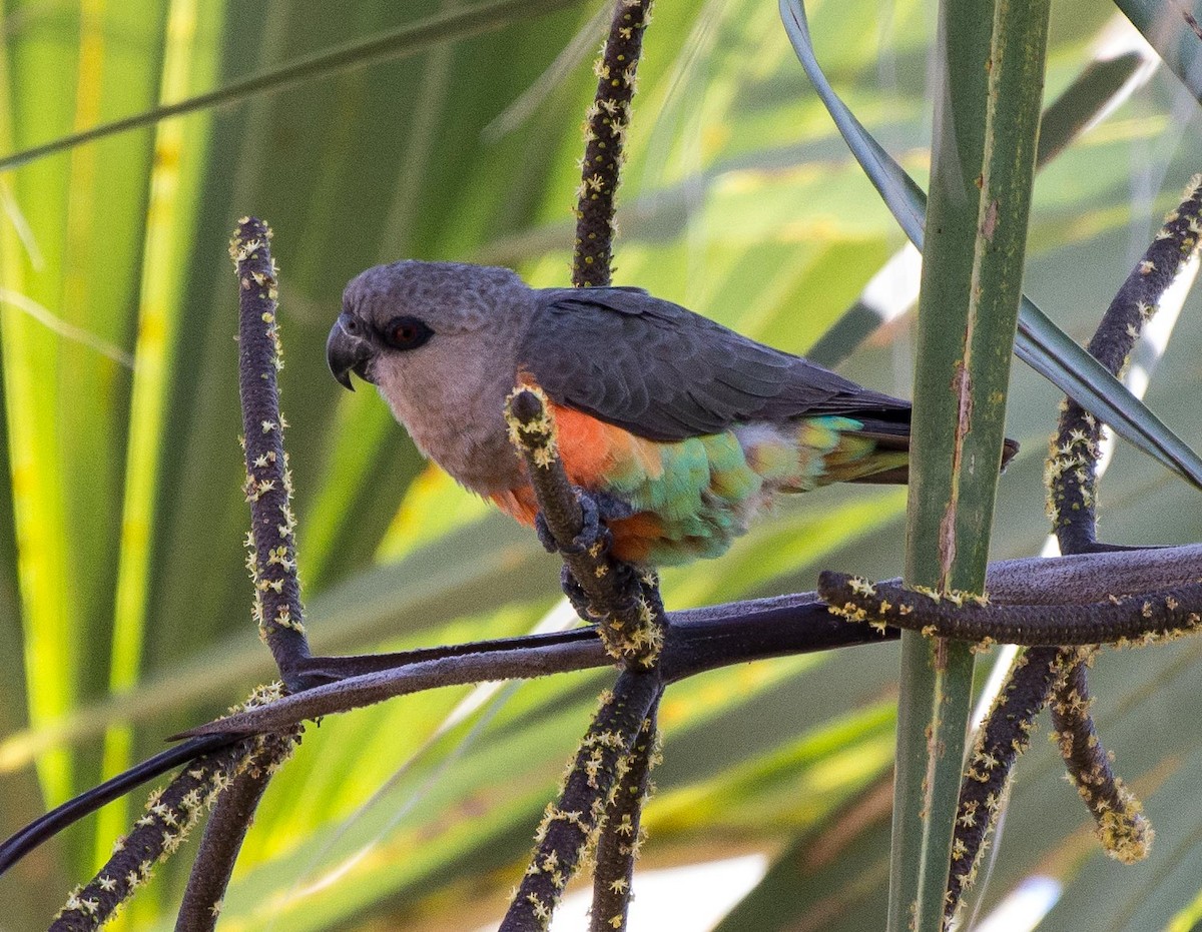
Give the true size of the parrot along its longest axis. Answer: 21.5 cm
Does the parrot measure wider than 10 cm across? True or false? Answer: false
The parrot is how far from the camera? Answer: 55.1 cm
